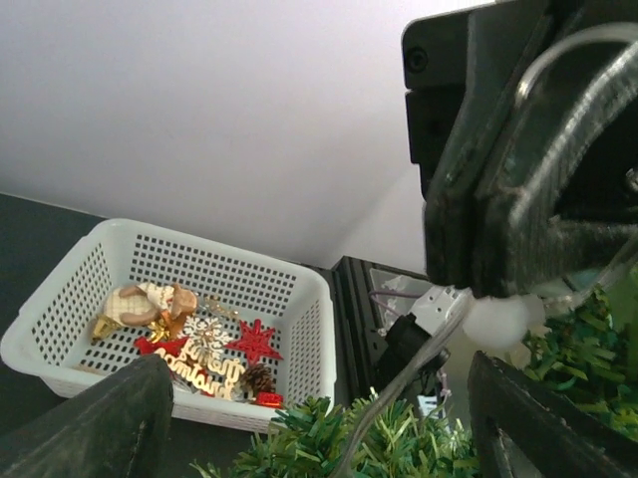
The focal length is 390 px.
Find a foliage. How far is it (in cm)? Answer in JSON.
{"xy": [406, 445], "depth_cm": 19.5}
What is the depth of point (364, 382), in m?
0.62
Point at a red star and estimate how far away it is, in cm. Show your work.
Pixel: (253, 343)
Edges: (226, 347), (270, 338)
Size in the image = √((270 − 226)² + (347 − 338)²) = 45 px
Real size ≈ 6.9 cm
Depth = focal length × real size ÷ size in the image = 390 × 6.9 ÷ 45 = 59.8 cm
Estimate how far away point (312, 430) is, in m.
0.18
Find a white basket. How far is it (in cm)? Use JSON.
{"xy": [123, 253], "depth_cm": 57.6}
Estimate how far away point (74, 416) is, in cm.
6.2
